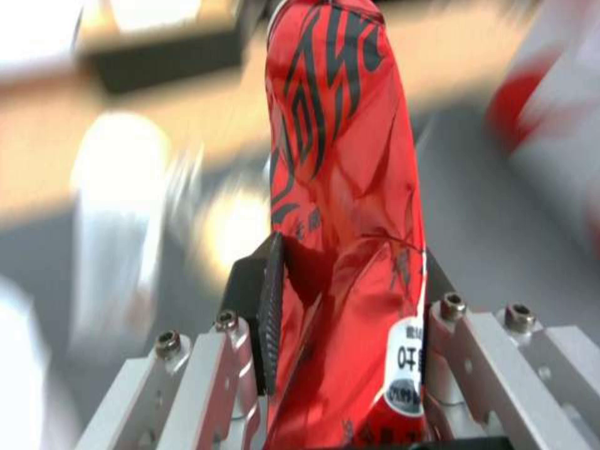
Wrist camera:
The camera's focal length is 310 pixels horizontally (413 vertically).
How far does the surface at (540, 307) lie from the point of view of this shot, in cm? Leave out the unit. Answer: 32.4
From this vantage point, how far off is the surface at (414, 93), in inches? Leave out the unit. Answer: 20.3
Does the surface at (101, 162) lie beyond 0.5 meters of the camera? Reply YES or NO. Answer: NO
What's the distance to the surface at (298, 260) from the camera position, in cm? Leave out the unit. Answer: 12.3
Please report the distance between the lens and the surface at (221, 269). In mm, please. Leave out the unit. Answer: 301
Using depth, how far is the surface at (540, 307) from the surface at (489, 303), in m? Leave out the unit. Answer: 0.056
